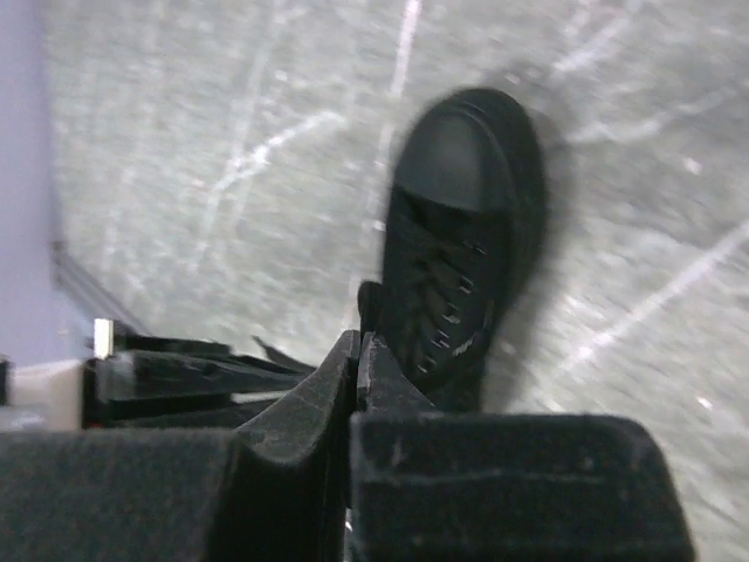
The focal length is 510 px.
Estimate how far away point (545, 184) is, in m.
0.246
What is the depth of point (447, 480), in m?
0.031
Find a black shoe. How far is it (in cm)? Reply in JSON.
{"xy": [468, 192], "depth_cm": 23.3}
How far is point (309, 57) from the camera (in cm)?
33.2
